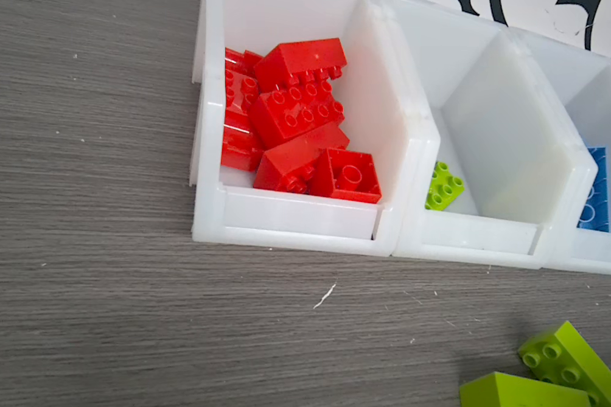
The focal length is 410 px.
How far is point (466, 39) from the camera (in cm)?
32.6
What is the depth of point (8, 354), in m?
0.189
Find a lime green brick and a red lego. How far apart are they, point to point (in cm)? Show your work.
Lime green brick: at (506, 403), depth ≈ 21.8 cm
Red lego: at (299, 63), depth ≈ 27.3 cm
Gap in the image plane ≈ 22.2 cm
Depth gap = 27.3 − 21.8 = 5.5 cm
Straight-line distance = √(gap in the image plane² + depth gap²) = √(22.2² + 5.5²) = 22.9 cm
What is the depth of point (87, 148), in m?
0.254
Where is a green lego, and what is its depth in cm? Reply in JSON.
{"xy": [558, 354], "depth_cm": 25.2}
